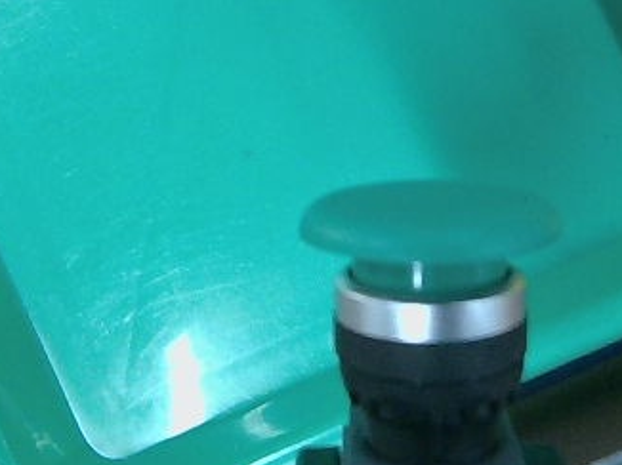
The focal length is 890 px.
- Which sits in front relative to the camera, pixel (617,178) or pixel (346,302)?
- pixel (346,302)
- Less than 4 inches from the camera: is that where pixel (619,151) is?
- no
- i need the depth for pixel (401,376)
(in inches)
- 5.0 inches
- Next: pixel (388,273) or pixel (98,233), which is closer to the camera?
- pixel (388,273)
- the depth at pixel (111,227), in inches?
- 10.8 inches
